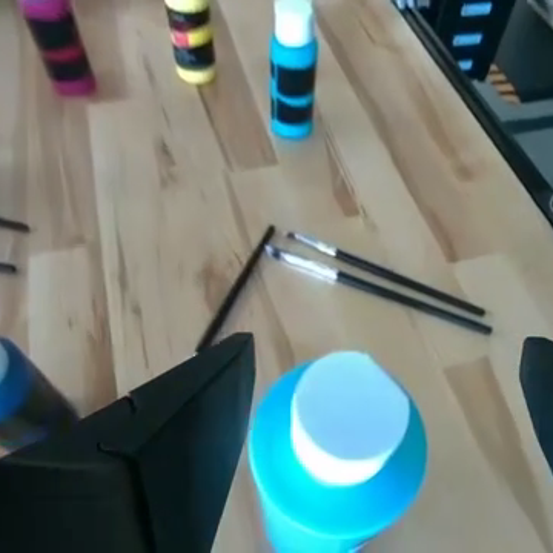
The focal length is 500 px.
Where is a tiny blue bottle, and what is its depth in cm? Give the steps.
Pixel: (292, 40)
Endpoints: (271, 69), (315, 69)
Span in pixels = 315 - 271 = 44 px
Real span: about 3.2 cm
Depth = focal length * real span / span in pixels = 500 * 3.2 / 44 = 36.4 cm
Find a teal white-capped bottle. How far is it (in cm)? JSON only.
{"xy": [337, 444], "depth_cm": 11.0}
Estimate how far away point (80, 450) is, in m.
0.06
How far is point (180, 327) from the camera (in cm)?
29.9
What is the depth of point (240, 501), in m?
0.25
